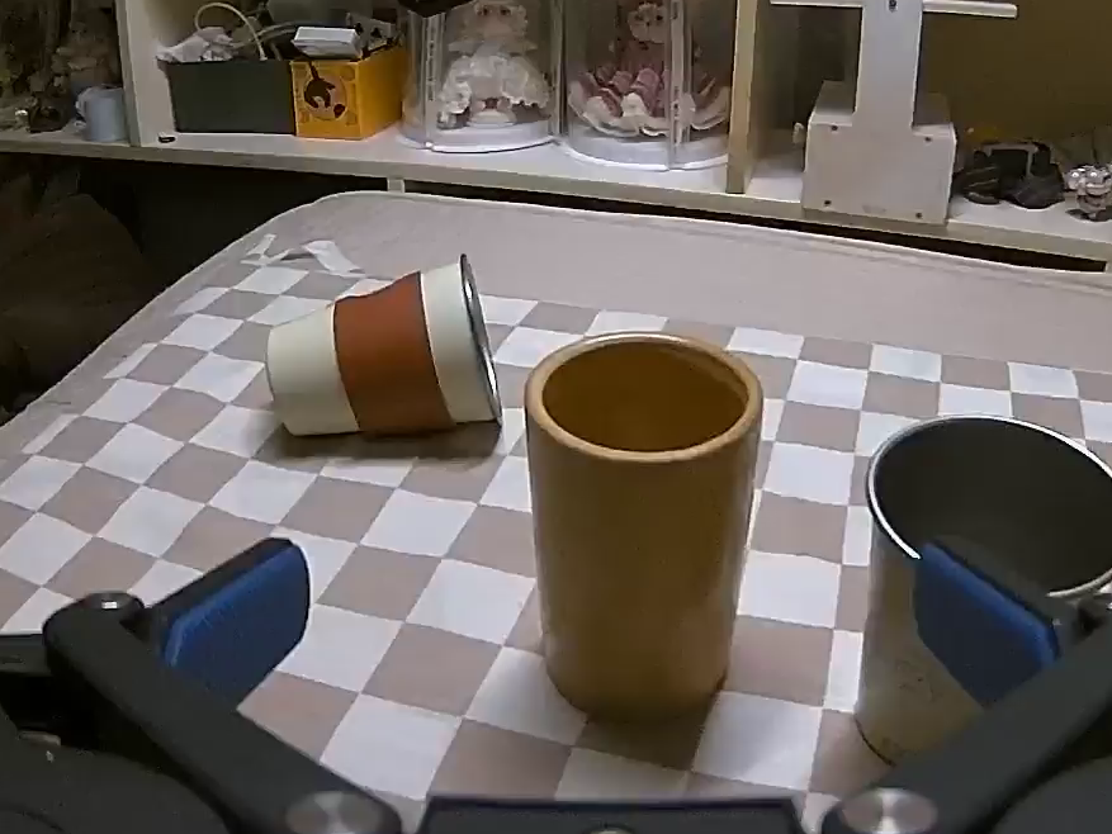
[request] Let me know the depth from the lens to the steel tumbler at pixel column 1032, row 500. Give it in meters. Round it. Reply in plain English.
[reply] I'd estimate 0.29m.
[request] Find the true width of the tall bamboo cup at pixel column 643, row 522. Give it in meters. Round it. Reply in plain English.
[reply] Just about 0.07m.
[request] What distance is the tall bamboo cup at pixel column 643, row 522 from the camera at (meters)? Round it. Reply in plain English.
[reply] It's roughly 0.27m from the lens.
